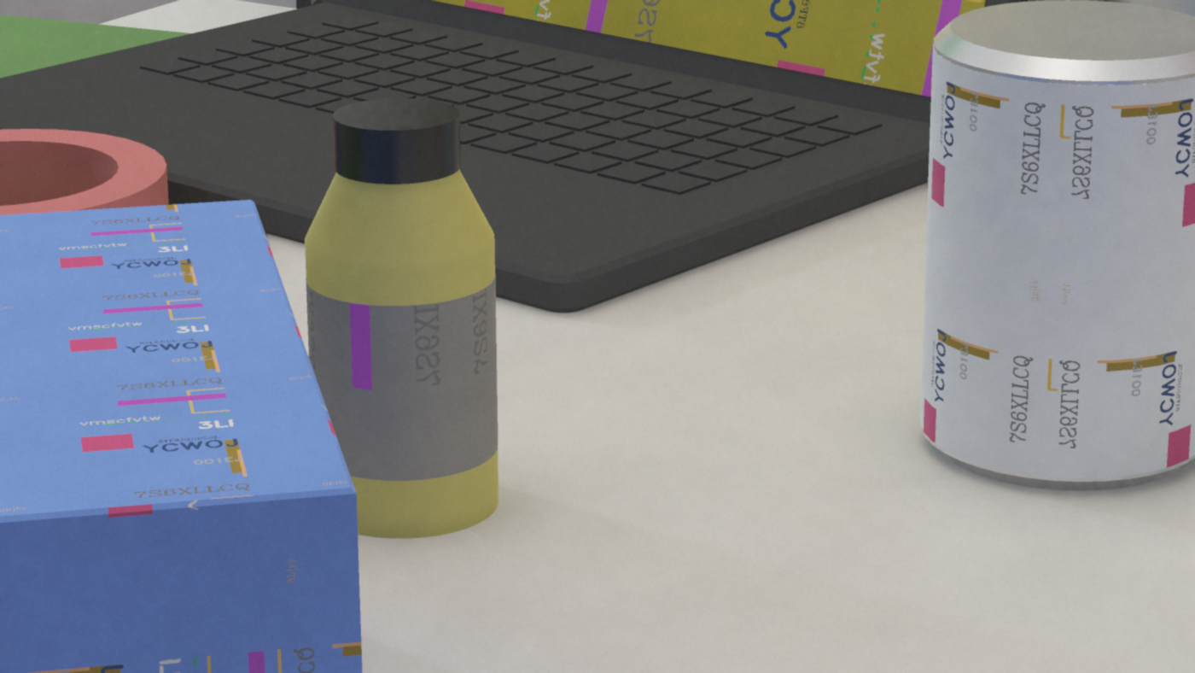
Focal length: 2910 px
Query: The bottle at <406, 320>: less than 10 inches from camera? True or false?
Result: False.
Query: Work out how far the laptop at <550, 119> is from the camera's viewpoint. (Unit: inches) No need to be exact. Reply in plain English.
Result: 40 inches from the camera.
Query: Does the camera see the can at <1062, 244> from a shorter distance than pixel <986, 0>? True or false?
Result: True.
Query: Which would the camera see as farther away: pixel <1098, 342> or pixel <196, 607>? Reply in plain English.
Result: Pixel <1098, 342> is the more distant one.
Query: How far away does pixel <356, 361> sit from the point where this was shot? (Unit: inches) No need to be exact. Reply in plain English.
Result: Approximately 27 inches.
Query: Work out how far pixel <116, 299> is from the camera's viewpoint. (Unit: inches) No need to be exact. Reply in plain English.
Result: Approximately 22 inches.
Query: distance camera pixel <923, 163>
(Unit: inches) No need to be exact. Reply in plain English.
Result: About 39 inches.
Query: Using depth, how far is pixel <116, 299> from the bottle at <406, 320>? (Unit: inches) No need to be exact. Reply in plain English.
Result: The distance is about 5 inches.
